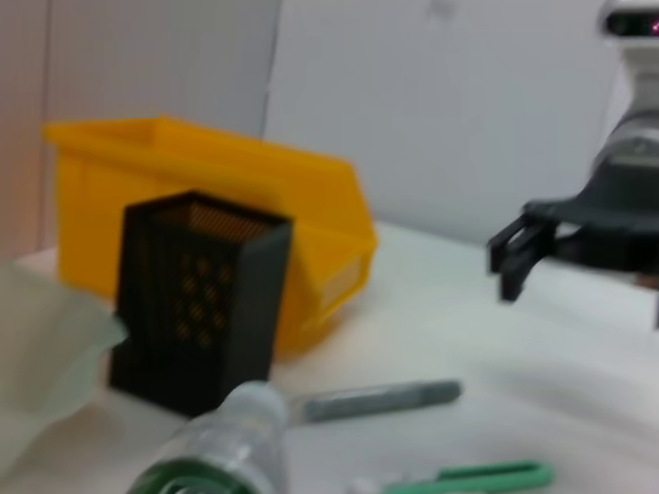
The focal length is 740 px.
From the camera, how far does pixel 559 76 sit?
864 mm

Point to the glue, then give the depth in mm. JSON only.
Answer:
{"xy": [379, 400], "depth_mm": 445}

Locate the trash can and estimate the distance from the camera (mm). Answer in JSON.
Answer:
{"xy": [229, 191], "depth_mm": 476}

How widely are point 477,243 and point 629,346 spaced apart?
0.310 meters

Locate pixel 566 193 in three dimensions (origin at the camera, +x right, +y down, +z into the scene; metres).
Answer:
(0.280, -0.064, 0.890)

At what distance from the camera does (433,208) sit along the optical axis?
3.093ft

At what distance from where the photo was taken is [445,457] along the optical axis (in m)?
0.416

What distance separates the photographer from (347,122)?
0.952 metres

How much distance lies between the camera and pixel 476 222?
93.0 cm

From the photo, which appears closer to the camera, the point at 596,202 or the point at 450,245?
the point at 596,202

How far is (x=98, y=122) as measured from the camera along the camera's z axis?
22.16 inches

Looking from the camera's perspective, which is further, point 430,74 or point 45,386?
point 430,74

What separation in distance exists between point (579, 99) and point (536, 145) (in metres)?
0.069

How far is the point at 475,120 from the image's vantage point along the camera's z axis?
0.902 metres

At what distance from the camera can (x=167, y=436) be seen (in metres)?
0.386

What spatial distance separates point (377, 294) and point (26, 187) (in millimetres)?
311

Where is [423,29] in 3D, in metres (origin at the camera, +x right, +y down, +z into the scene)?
(0.112, -0.261, 0.897)

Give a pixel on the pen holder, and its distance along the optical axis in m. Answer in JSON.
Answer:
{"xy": [199, 300], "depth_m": 0.384}

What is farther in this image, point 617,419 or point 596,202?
point 617,419

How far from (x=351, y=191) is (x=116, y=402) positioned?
0.260m

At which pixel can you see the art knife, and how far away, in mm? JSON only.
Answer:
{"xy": [458, 483], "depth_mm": 373}
